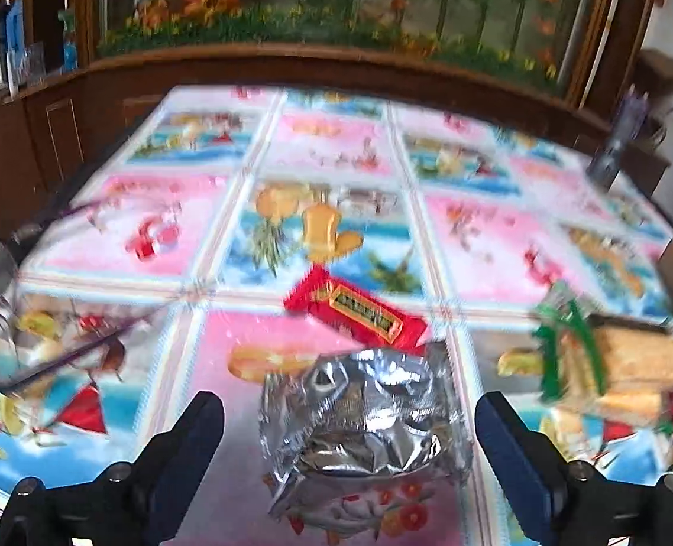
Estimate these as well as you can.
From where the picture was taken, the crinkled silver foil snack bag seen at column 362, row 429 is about 5.0 in away.
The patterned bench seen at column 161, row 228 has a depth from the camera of 9.4 in.
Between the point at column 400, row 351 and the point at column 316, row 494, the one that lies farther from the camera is the point at column 400, row 351.
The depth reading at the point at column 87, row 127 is 39.3 in.
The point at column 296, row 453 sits 4.7 in from the camera.
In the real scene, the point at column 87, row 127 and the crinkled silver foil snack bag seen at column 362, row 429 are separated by 54.4 in, point to point.
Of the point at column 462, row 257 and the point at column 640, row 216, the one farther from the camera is the point at column 640, row 216.
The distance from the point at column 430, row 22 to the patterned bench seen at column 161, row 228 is 47.9 in.
